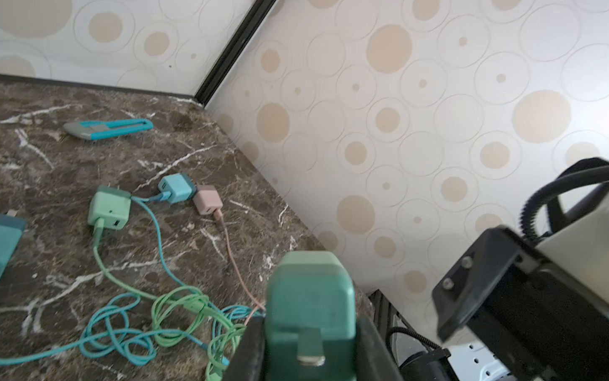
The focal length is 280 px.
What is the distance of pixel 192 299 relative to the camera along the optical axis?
1.137 ft

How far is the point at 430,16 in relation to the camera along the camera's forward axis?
61.2 centimetres

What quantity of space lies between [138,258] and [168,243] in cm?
5.2

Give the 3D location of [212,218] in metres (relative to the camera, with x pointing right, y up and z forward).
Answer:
(-0.166, -0.047, 0.519)

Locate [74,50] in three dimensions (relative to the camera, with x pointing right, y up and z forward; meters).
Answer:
(-0.407, 0.233, 0.487)

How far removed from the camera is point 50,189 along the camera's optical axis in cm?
35.4

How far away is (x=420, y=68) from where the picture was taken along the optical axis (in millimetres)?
642

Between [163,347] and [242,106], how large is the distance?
624mm

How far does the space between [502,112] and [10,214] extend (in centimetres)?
83.5

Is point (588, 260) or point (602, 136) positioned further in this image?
point (602, 136)

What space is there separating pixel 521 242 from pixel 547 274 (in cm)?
2.7

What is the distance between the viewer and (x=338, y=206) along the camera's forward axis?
0.784 meters

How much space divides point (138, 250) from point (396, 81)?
0.617 m

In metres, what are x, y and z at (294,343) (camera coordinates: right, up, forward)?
(-0.003, -0.042, 0.088)

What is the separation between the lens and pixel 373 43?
663 mm

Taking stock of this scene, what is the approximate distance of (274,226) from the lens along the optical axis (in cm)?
64.0

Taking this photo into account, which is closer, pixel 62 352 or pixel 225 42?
pixel 62 352

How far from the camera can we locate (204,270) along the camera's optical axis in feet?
1.440

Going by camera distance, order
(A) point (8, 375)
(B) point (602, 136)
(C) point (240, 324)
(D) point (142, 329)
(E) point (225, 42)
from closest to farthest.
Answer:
(A) point (8, 375), (D) point (142, 329), (C) point (240, 324), (B) point (602, 136), (E) point (225, 42)

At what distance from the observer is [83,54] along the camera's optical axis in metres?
0.504

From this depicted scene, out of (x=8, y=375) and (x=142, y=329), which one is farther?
(x=142, y=329)

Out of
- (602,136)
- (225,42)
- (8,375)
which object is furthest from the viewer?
(225,42)

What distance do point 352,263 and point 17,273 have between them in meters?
0.679
